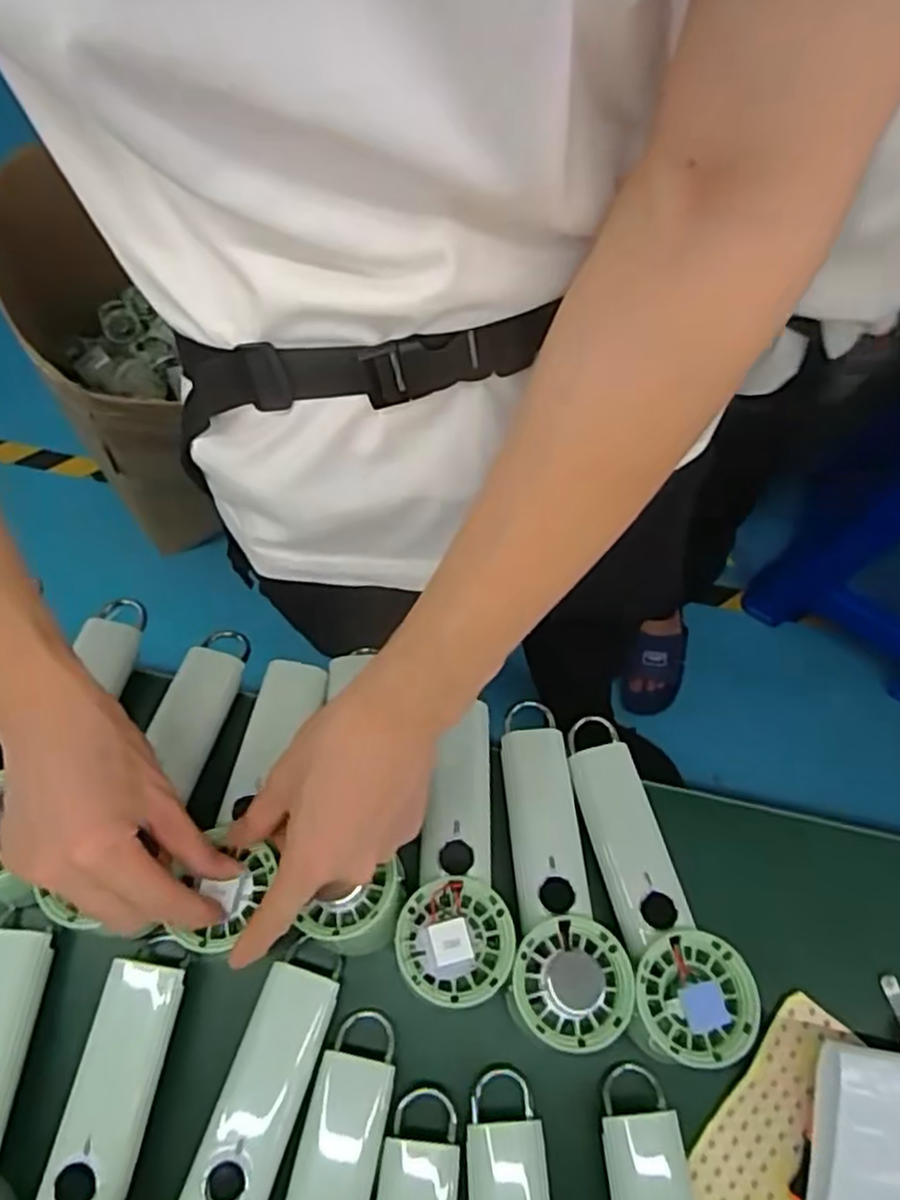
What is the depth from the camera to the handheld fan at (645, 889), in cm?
44.0
